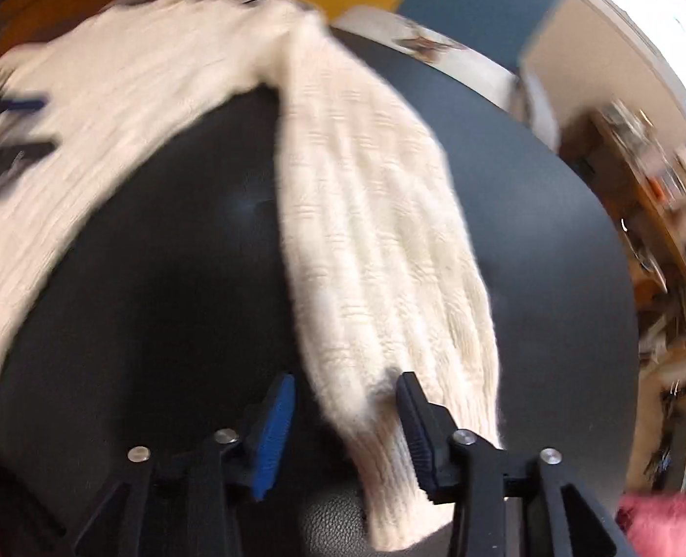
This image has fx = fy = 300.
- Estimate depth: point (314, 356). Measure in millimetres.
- I'd estimate 123 millimetres.
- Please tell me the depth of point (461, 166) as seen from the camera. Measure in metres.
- 0.225 metres from the camera.
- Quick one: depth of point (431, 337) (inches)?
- That's 5.2 inches.
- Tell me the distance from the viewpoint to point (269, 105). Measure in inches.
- 9.3 inches, roughly.
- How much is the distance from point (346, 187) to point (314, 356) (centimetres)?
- About 9.2 centimetres.
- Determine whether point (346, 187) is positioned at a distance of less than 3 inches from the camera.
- no
